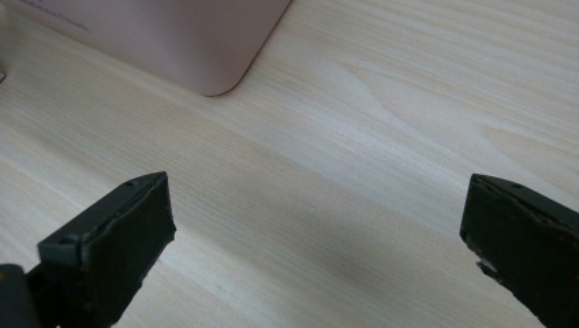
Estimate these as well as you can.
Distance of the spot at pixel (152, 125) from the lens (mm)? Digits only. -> 180
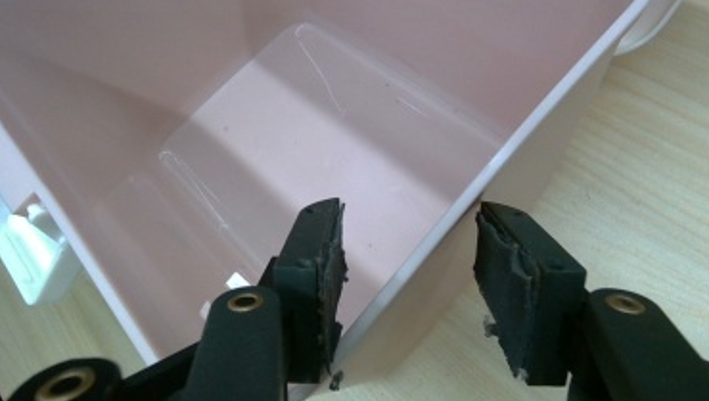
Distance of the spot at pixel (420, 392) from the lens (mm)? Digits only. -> 187
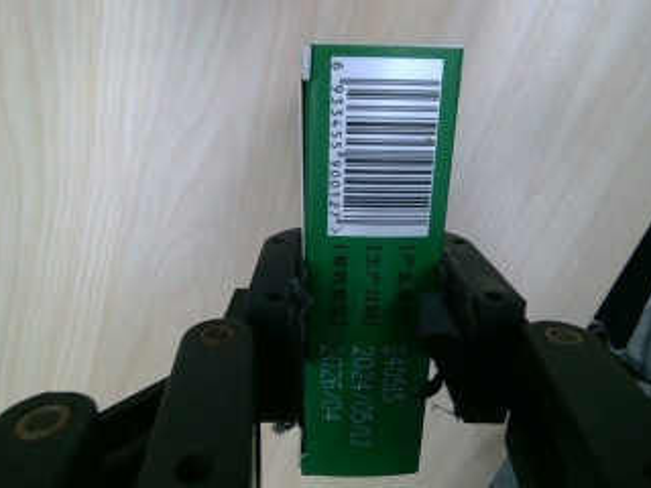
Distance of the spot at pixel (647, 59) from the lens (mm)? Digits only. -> 216
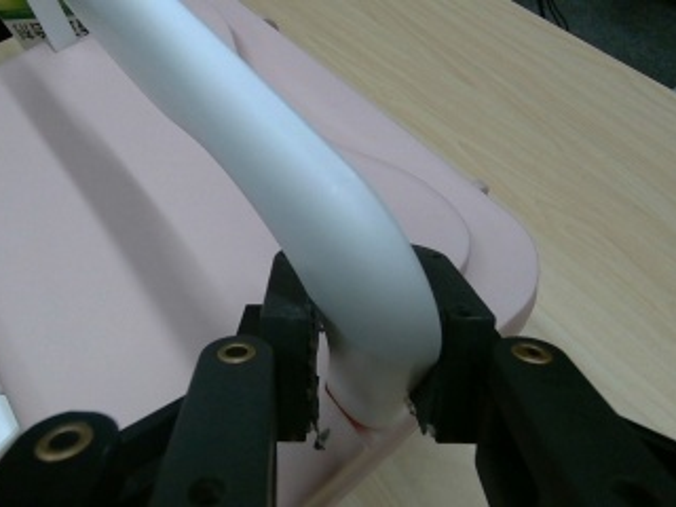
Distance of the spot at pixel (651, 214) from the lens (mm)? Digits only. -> 324
